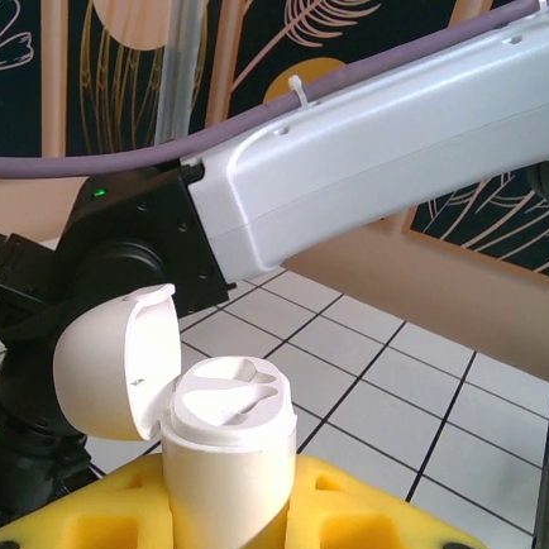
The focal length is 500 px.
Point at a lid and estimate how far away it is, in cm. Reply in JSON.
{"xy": [118, 357], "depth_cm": 7.1}
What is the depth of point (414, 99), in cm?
18.7
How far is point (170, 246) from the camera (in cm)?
19.7
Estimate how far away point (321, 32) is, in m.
0.728
